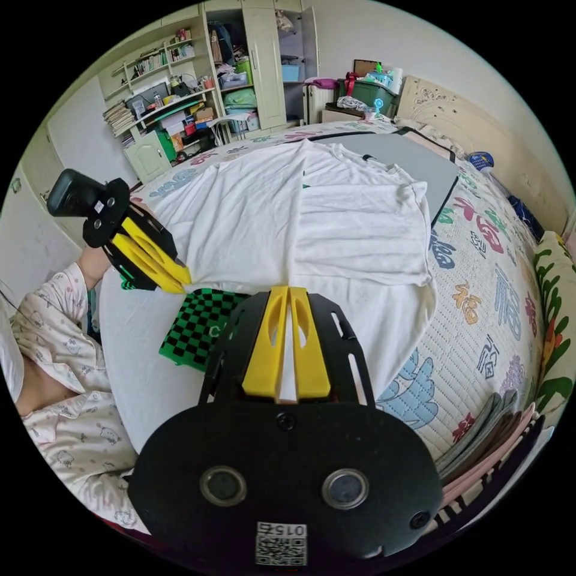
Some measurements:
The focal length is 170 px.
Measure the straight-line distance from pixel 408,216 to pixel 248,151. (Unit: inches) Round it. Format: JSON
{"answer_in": 27}
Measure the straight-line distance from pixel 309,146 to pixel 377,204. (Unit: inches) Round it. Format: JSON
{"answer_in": 17}
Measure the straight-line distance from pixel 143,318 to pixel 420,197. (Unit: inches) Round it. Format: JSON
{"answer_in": 26}
